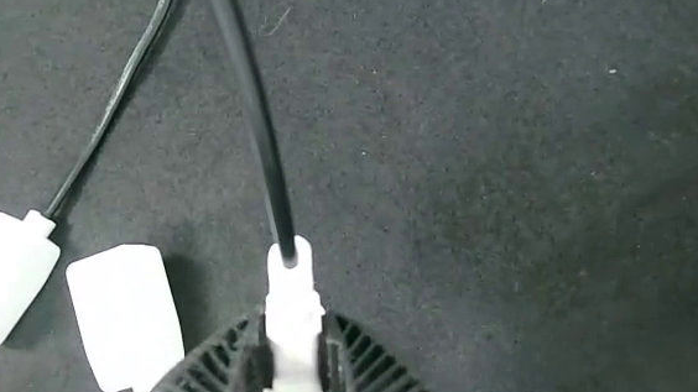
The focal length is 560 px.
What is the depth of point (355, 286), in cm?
19.2
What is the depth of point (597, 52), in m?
0.180
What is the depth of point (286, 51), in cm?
21.8
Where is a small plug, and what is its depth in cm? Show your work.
Position in the image: (291, 318)
Opposite edges: (265, 323), (322, 323)
Span in pixels = 322 - 265 = 57 px
True span: about 1.3 cm
Depth = focal length * true span / span in pixels = 560 * 1.3 / 57 = 12.8 cm
